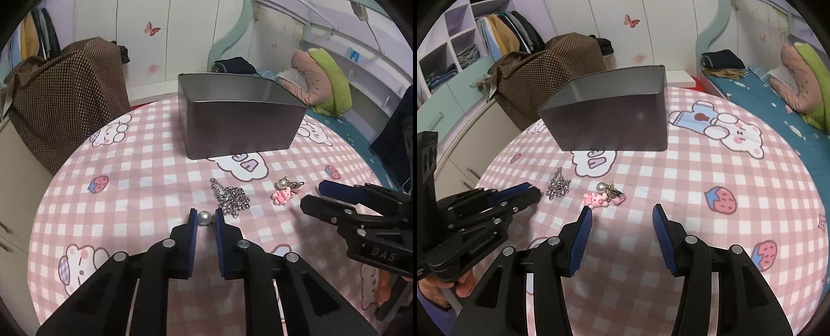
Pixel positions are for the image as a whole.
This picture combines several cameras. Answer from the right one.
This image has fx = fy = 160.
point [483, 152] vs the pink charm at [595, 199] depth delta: 441 mm.
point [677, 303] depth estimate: 80 mm.
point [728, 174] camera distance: 131 mm.
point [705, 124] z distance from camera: 181 mm.
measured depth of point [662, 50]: 1021 mm.
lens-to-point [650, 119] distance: 141 mm.
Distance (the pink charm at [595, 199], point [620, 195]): 23 mm.
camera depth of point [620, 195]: 141 mm.
